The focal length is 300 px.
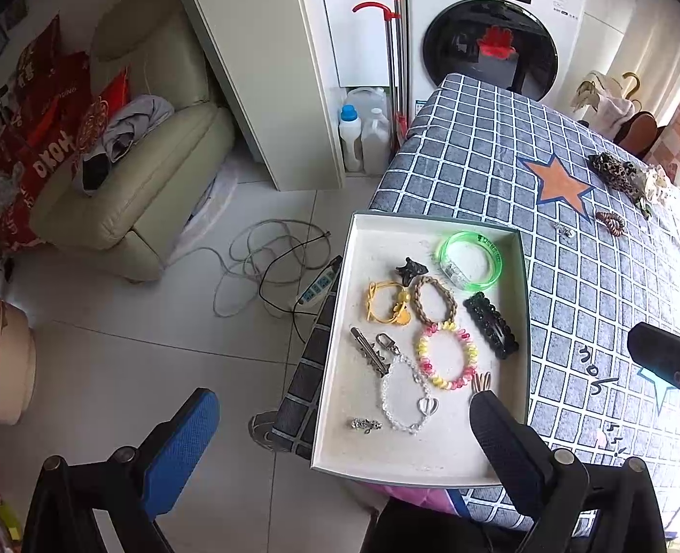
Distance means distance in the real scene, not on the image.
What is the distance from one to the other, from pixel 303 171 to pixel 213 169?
37.5cm

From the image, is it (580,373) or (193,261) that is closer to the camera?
(580,373)

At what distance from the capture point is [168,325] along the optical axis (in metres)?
1.02

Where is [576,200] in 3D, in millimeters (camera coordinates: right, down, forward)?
(394, -139, 378)

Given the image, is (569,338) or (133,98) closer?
(569,338)

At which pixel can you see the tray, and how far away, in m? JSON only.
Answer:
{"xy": [340, 377], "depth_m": 0.316}

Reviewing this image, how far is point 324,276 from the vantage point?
39.98 inches

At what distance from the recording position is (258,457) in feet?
2.57

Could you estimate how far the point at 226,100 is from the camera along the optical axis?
99.4 centimetres

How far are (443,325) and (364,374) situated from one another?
101mm

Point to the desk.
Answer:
(607, 274)

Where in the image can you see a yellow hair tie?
[386,304]

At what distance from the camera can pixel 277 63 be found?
2.208 feet

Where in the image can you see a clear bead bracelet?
[405,396]

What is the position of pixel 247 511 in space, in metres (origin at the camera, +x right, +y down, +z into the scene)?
(-0.298, 0.732, 0.703)

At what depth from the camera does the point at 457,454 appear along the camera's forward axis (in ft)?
0.85

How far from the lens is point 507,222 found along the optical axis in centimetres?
37.4

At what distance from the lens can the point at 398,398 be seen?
0.29 metres

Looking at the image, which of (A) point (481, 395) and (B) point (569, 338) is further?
(B) point (569, 338)

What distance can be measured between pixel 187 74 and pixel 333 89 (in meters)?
0.53

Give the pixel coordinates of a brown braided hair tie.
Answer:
[435, 301]

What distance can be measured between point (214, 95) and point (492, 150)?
39.85 inches
